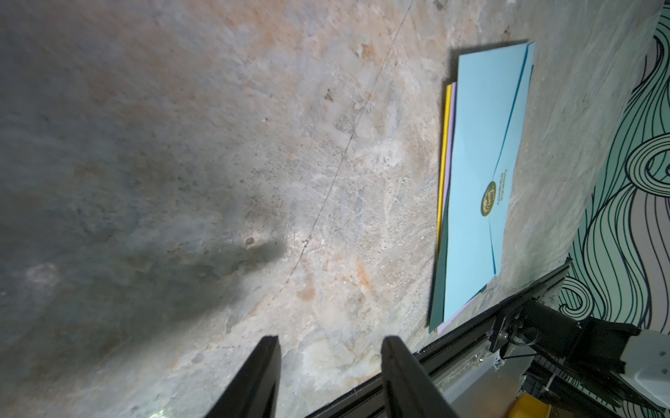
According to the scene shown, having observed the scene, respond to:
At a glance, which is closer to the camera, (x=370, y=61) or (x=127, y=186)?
(x=127, y=186)

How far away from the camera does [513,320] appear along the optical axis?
37.1 cm

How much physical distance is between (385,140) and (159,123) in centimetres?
10.8

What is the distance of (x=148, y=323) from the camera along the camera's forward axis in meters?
0.095

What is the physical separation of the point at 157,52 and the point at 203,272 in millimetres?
77

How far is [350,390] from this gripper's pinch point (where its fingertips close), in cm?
12.7

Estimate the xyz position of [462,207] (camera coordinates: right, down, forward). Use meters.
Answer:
(0.116, -0.005, 0.207)

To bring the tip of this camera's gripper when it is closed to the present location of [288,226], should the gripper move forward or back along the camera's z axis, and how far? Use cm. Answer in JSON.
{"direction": "forward", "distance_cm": 2.3}

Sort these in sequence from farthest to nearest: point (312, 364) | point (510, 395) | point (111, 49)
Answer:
1. point (510, 395)
2. point (312, 364)
3. point (111, 49)

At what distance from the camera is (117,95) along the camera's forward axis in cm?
7.3

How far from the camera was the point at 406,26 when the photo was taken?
12.4 centimetres

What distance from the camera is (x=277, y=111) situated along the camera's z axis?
0.100 m

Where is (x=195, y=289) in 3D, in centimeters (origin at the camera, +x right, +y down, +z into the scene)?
(-5.8, 3.1, 10.1)

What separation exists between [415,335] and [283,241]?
17.8 cm

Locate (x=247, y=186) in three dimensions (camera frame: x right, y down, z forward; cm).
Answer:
(-3.6, -1.1, 10.2)

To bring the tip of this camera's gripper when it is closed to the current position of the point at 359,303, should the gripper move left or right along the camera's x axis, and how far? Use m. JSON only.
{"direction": "right", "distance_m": 0.021}

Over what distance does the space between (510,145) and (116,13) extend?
0.931ft

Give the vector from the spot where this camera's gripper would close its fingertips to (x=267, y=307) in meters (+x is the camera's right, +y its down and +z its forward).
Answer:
(-0.034, -0.004, 0.029)

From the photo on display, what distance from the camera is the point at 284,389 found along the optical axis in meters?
0.148

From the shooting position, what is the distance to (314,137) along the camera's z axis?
0.370 feet

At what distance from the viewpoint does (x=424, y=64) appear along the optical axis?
13.9 centimetres

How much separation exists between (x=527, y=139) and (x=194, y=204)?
0.310 meters

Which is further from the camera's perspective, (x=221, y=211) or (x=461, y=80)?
(x=461, y=80)

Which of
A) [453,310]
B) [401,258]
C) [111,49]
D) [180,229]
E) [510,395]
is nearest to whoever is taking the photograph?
[111,49]

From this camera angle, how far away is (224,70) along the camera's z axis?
86 mm

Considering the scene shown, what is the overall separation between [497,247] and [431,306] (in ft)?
0.394
